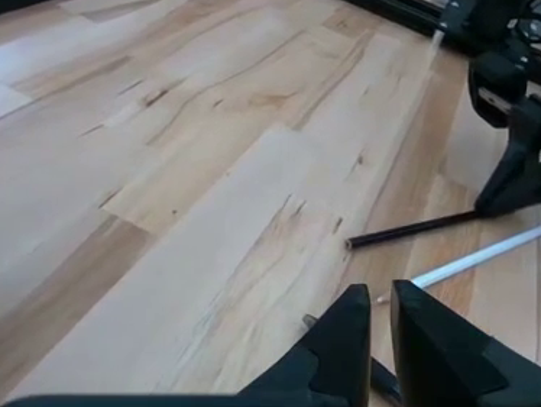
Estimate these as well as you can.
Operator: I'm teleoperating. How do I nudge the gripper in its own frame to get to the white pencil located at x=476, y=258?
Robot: Right by 8.4 centimetres, down by 7.6 centimetres and forward by 19.0 centimetres
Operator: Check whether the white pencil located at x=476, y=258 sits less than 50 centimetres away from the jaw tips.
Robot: Yes
